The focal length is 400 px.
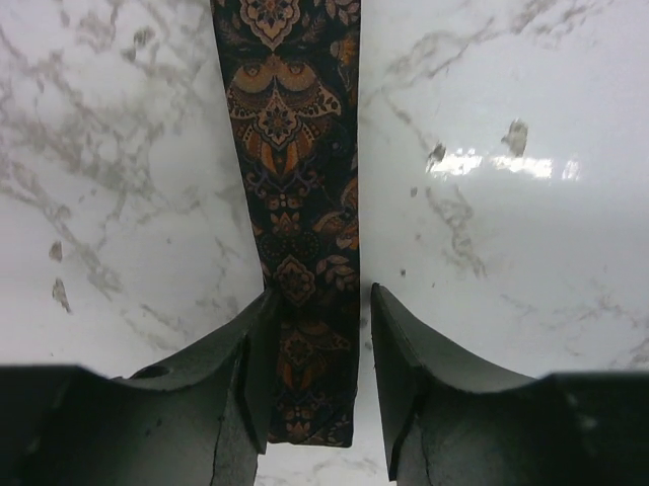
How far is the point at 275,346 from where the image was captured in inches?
4.83

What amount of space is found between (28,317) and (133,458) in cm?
16.8

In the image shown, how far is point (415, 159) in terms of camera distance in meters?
0.130

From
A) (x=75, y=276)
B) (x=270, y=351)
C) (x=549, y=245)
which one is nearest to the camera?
(x=270, y=351)

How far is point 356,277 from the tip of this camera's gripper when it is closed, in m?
0.017

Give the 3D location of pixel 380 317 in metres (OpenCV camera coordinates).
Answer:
(0.015, 0.021, 0.117)

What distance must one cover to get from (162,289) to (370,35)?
120mm

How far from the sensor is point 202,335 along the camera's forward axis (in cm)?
16.7

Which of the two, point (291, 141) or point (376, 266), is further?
point (376, 266)

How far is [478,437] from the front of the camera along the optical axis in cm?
5.0

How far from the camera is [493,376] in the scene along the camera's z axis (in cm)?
6.6

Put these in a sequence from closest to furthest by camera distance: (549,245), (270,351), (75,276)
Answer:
(270,351) < (549,245) < (75,276)

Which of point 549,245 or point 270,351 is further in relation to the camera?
point 549,245

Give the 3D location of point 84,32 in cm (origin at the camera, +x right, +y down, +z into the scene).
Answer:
(-7.6, -6.6, 12.2)

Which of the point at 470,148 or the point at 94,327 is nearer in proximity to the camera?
the point at 470,148

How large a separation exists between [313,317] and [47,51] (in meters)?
0.123

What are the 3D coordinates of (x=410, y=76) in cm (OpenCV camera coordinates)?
(2.4, -5.1, 12.0)

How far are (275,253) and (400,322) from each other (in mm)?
51

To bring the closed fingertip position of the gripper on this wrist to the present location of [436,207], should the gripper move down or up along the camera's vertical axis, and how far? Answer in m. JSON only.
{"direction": "up", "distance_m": 0.031}

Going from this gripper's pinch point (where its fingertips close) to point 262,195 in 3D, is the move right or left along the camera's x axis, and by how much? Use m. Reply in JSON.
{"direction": "left", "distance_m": 0.020}

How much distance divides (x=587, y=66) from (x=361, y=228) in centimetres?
8.3

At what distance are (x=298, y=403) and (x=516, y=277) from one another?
0.095 m

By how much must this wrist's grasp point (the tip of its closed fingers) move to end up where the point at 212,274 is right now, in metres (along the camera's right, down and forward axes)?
(-0.044, -0.007, 0.005)

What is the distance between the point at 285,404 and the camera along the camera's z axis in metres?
0.156

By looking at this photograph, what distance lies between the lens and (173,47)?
0.121 metres

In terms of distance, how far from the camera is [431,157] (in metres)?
0.129

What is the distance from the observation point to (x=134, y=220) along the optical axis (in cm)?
14.7
